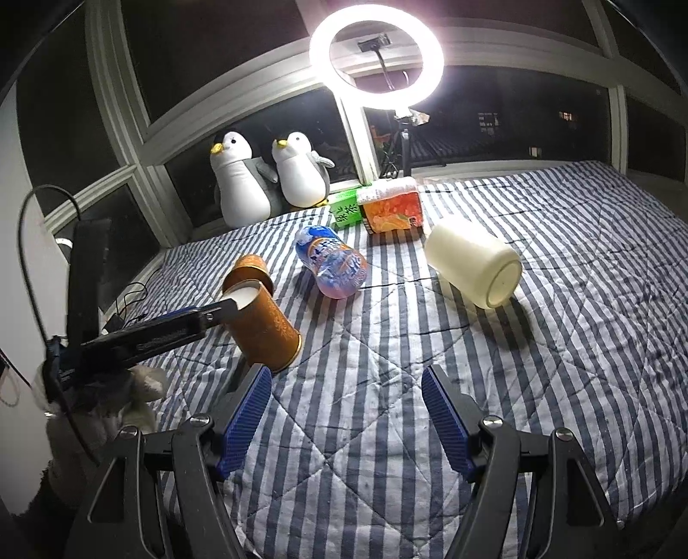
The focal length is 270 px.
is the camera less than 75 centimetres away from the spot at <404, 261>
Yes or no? Yes
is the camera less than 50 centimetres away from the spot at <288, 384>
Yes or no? Yes
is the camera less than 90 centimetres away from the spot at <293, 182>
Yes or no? Yes
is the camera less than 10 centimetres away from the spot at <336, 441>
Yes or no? No
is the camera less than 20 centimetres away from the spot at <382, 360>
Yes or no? No
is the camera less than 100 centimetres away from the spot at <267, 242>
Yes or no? Yes
